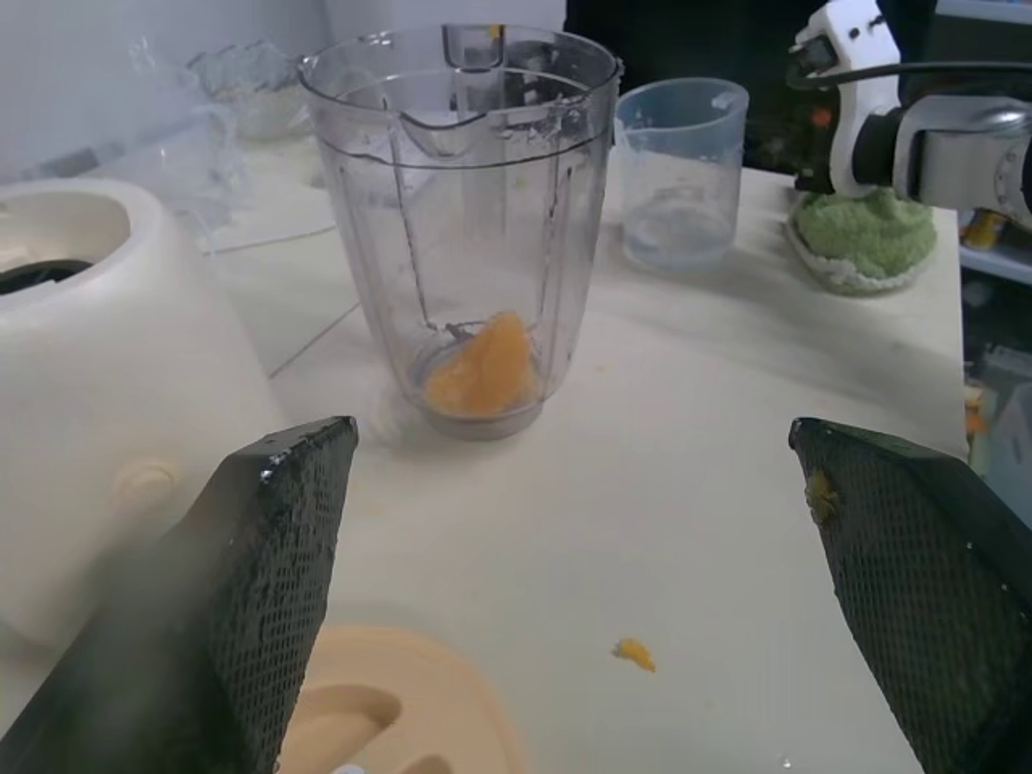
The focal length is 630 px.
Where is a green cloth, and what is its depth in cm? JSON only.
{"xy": [879, 233], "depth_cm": 43.6}
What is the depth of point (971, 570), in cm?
6.1
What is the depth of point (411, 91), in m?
0.30
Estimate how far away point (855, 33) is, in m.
0.36
